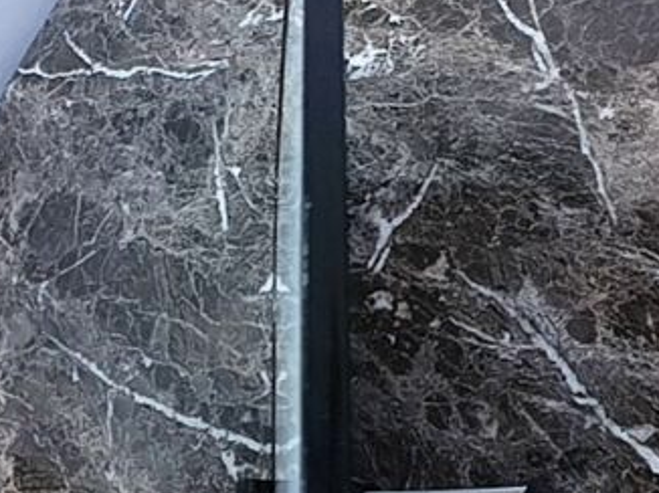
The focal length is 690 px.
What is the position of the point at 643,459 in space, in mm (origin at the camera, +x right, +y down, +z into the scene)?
(145, 97, 287)

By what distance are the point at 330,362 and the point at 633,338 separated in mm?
272

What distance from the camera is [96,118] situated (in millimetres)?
550

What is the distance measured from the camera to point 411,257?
37.6 cm

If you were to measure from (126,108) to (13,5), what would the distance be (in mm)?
262

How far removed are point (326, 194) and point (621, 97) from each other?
1.021 ft

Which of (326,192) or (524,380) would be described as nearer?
(326,192)

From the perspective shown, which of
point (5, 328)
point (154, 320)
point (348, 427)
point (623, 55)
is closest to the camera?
point (348, 427)

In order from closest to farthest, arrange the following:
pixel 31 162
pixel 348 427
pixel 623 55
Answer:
pixel 348 427, pixel 623 55, pixel 31 162

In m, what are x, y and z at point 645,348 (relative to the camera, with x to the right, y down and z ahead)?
(0.150, 0.048, 0.303)

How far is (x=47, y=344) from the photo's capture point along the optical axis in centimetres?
49.5

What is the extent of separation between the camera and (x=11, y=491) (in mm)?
469

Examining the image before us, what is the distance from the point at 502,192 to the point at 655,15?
13.9 centimetres

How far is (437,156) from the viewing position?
388mm

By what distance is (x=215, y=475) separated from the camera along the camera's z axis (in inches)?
15.41

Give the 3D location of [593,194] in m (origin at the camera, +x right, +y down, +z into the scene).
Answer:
(0.136, -0.027, 0.339)

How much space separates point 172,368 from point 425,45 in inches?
10.18

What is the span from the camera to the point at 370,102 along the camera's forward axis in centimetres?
42.1

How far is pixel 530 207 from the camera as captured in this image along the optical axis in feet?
1.157

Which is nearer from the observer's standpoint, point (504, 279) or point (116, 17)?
point (504, 279)

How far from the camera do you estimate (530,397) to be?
322 mm

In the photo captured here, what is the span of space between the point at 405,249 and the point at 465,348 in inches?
2.63

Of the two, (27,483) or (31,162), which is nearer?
(27,483)
